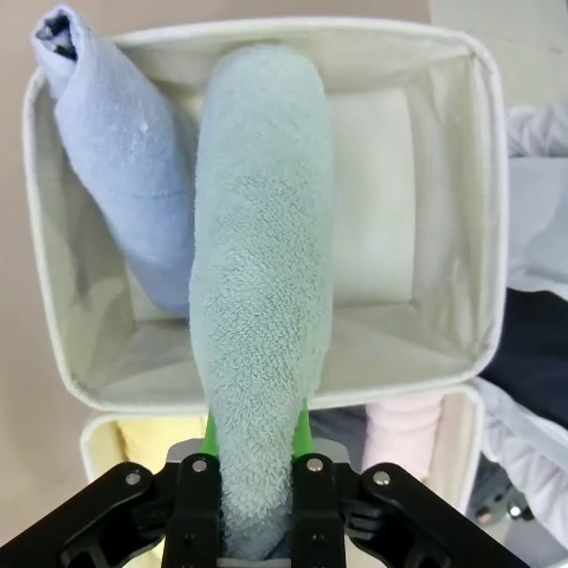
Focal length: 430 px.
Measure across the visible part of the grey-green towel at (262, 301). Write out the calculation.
Real size ≈ 4.8 cm
Opposite edges: (189, 301), (331, 301)
Apparent size = 331 - 189 = 142 px
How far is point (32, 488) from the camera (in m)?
0.45
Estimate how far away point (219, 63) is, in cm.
22.2
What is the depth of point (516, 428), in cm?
41.2
